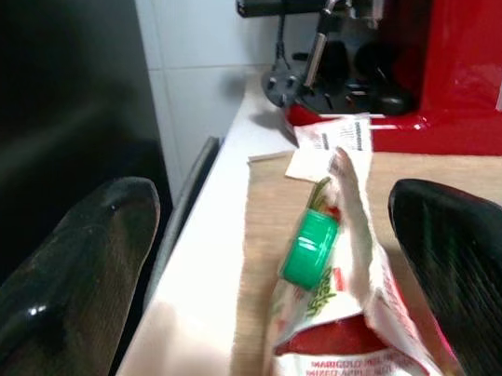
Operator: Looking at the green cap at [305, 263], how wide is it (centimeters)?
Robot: 1.5 cm
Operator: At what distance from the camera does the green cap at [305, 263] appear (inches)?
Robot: 5.7 in
